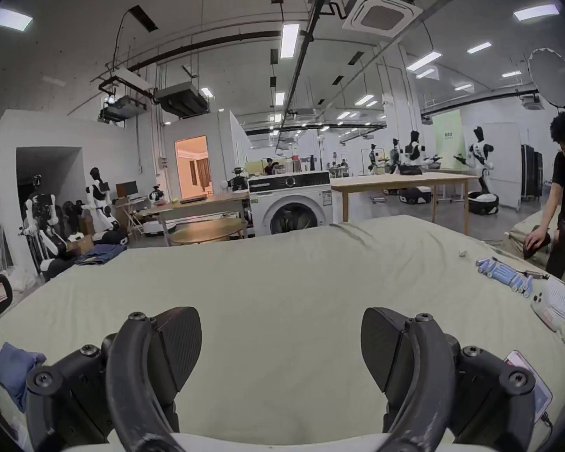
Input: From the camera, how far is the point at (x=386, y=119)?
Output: about 552 cm
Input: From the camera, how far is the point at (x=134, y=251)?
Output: about 93 cm
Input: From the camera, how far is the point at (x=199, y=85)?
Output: about 614 cm
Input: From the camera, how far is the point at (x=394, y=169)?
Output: about 473 cm
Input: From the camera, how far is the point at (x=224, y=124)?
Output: about 558 cm
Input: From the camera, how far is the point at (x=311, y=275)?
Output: about 55 cm
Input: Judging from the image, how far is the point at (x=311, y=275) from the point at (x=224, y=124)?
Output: about 632 cm
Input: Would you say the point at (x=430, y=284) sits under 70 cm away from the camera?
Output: yep
